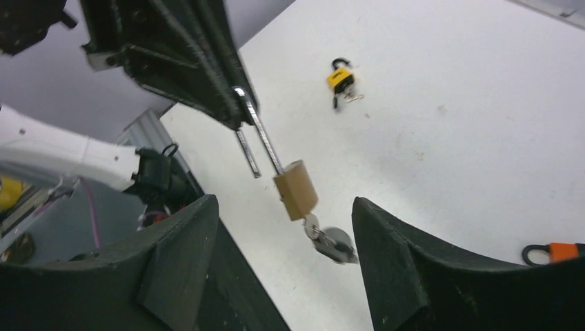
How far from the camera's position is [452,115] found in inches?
20.48

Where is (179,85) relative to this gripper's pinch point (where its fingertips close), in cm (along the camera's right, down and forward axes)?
(-6.3, -6.5, 2.7)

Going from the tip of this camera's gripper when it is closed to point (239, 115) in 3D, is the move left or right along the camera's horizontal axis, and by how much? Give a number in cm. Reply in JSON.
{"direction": "left", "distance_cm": 2.4}

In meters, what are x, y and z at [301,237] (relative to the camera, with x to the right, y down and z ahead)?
(0.019, 0.127, 0.524)

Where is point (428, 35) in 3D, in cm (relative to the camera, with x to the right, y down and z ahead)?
(28.0, -26.2, 60.0)

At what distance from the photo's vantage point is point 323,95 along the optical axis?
627 millimetres

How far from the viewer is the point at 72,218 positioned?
72.5 cm

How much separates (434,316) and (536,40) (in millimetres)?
661

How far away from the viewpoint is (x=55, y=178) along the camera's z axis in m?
0.732

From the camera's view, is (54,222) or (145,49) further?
(54,222)

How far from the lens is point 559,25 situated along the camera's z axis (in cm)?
52.2

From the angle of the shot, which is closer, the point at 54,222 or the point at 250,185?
the point at 250,185

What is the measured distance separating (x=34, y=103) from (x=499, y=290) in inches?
32.44

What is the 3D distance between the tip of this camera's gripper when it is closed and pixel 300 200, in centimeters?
1.4

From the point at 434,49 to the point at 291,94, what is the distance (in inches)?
11.80

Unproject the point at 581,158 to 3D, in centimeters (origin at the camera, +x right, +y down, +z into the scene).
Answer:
(42.5, -0.9, 43.3)

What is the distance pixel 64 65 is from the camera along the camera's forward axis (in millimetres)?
606

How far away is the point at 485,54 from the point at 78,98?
0.845m

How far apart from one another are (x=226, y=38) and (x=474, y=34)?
0.593 metres

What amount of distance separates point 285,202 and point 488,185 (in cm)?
42.9

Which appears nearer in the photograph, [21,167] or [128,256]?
[128,256]

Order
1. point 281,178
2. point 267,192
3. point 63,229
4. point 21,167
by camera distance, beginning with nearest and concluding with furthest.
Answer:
point 281,178 < point 267,192 < point 21,167 < point 63,229

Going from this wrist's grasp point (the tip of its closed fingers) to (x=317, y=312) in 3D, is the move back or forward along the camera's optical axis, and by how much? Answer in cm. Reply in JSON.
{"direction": "forward", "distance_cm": 32.0}

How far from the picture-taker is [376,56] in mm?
622

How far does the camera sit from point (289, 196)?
0.158 meters

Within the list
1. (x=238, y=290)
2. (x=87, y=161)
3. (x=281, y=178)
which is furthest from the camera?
(x=238, y=290)

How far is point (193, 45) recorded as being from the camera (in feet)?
0.480
